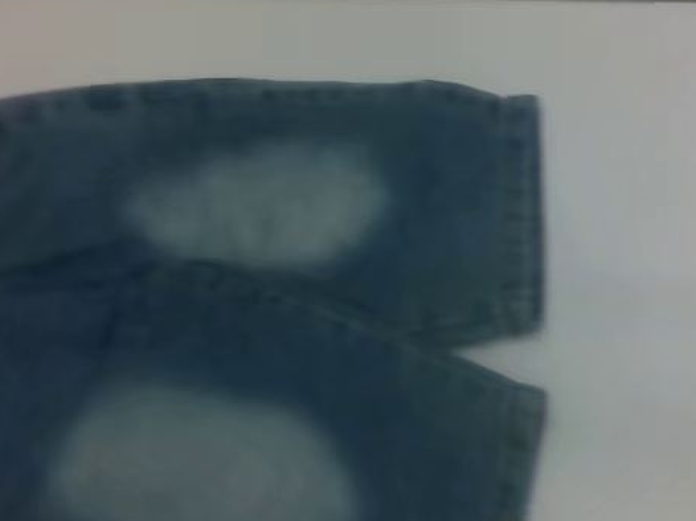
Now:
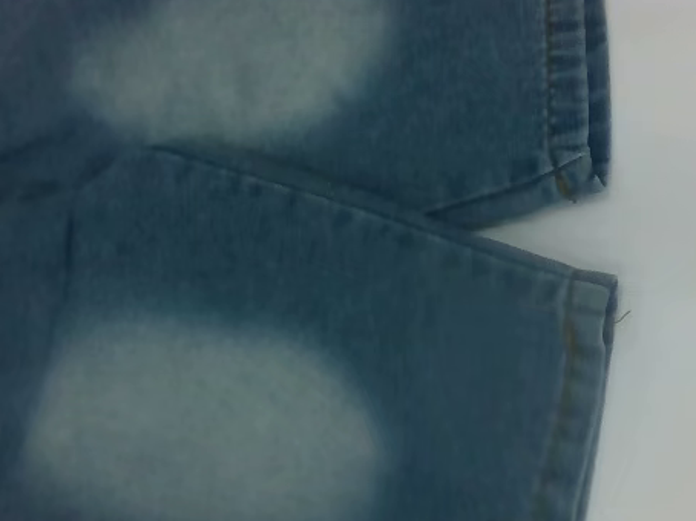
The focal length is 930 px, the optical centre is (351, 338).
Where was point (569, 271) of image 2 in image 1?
[513, 384]
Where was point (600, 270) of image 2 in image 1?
[536, 385]
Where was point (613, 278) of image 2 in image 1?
[546, 391]
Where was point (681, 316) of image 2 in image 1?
[594, 425]
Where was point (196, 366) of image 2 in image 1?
[206, 430]
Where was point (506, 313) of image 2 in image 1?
[463, 409]
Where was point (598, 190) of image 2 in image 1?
[536, 331]
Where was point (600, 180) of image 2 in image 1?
[537, 322]
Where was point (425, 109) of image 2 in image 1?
[408, 260]
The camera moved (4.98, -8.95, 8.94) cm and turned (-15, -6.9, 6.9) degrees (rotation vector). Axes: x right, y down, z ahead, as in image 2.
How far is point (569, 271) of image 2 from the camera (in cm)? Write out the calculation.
Match in image 1: (513, 384)
Lens distortion: small
With the camera's turn undone = (513, 384) rotated by (15, 6.9, -6.9) degrees = (627, 107)
Disparity in y = 107 − 271 = -164 px
Pixels from centre = 107 − 338 = -231 px
Depth = (focal length × move down − pixels from centre × move ahead) ÷ disparity = (930 × (-8.95) − (-231) × 8.94) ÷ (-164) = (-8323.5 − (-2065.14)) ÷ (-164) = -6258.36 ÷ (-164) = 38.2 cm
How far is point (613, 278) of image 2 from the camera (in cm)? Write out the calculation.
Match in image 1: (546, 391)
Lens distortion: small
With the camera's turn undone = (546, 391) rotated by (15, 6.9, -6.9) degrees = (663, 110)
Disparity in y = 110 − 278 = -168 px
Pixels from centre = 110 − 338 = -228 px
Depth = (focal length × move down − pixels from centre × move ahead) ÷ disparity = (930 × (-8.95) − (-228) × 8.94) ÷ (-168) = (-8323.5 − (-2038.32)) ÷ (-168) = -6285.18 ÷ (-168) = 37.4 cm
